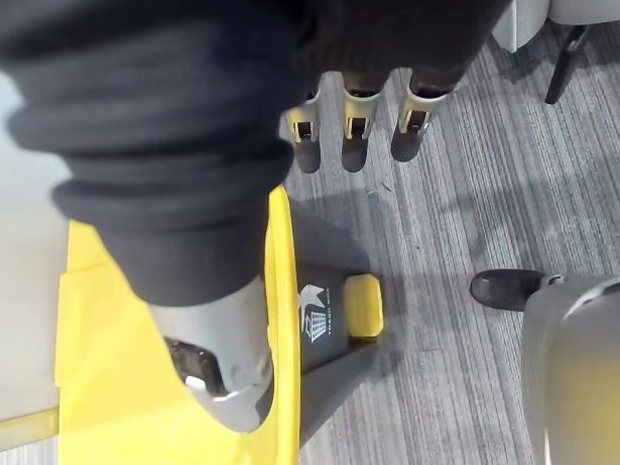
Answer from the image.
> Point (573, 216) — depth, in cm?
52 cm
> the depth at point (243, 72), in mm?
44 mm
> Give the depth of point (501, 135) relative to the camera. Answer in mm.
595 mm
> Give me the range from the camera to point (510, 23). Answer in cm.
37 cm
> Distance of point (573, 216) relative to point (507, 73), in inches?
12 in
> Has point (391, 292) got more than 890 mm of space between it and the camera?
Nope
